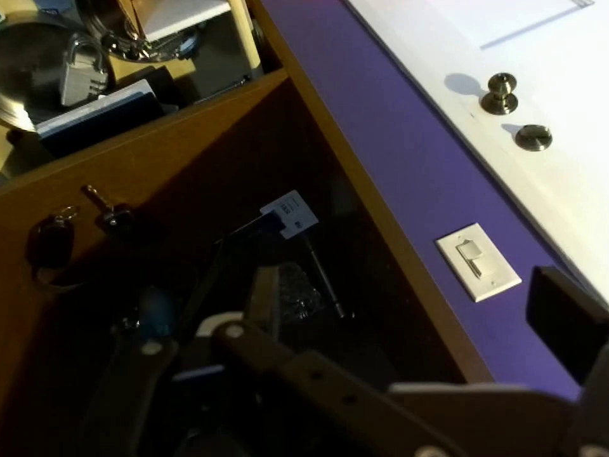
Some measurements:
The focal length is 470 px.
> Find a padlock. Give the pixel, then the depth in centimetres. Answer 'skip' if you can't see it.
x=81, y=75, 48.6 cm
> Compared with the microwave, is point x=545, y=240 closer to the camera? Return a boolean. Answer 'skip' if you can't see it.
skip
